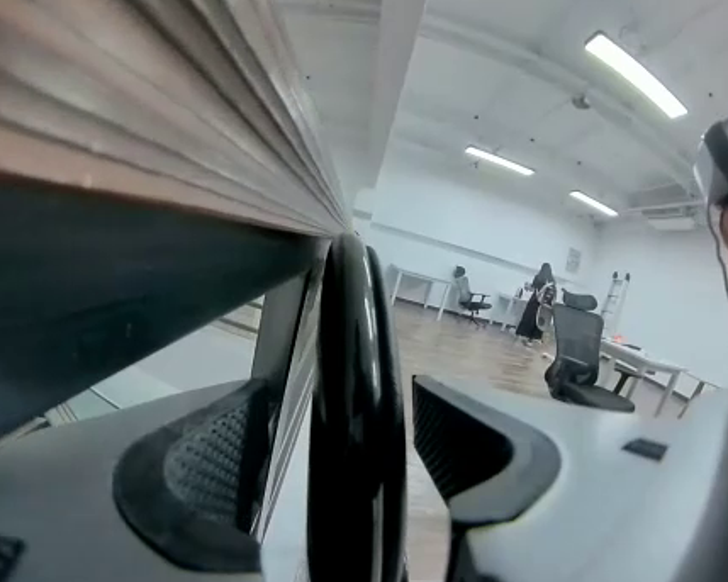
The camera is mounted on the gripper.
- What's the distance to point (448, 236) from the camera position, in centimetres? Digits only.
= 518
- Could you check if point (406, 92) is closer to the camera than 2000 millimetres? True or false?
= False
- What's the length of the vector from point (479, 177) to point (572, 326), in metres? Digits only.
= 4.20
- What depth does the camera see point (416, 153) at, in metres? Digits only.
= 4.79
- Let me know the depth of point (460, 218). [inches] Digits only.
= 201
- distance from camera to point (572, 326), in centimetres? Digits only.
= 174
